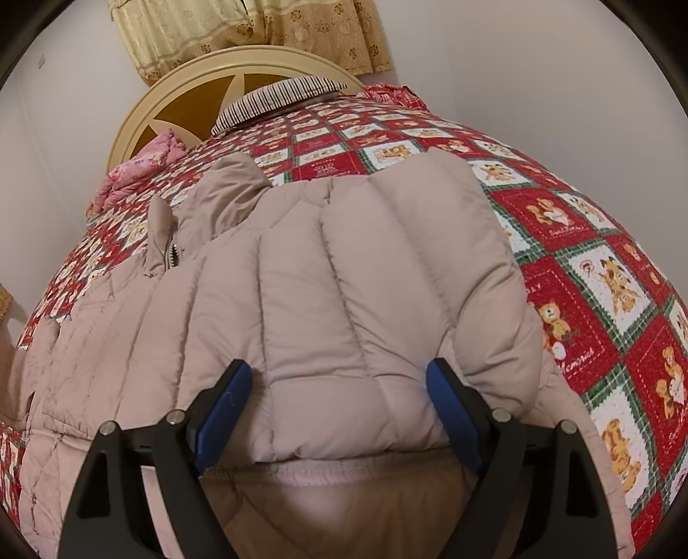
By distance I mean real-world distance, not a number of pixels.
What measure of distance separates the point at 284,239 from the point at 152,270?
187 millimetres

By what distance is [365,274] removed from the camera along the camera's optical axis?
125 mm

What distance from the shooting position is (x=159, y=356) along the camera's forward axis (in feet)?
0.420

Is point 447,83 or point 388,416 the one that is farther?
point 447,83

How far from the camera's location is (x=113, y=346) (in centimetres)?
15.1

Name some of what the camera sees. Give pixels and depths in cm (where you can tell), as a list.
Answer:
- striped pillow (279, 97): 94.1 cm
- round cream headboard (188, 86)
- beige quilted puffer jacket (327, 275): 13.5 cm
- pink blanket (142, 168): 90.8 cm

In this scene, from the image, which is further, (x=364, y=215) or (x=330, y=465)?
(x=364, y=215)

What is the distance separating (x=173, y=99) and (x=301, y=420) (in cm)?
180.4

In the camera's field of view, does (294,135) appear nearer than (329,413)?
No

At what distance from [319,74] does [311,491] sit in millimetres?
1694

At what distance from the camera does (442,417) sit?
80mm

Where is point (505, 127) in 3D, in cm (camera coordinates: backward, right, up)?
(-106.9, 98.1, 95.9)

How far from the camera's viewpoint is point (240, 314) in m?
0.134

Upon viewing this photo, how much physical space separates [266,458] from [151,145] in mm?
1696

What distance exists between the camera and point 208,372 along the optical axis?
0.377 ft

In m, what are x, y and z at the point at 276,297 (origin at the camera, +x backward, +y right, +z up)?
(-0.132, -0.031, -0.003)

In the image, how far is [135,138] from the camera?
3.616 ft

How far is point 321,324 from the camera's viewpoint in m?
0.117
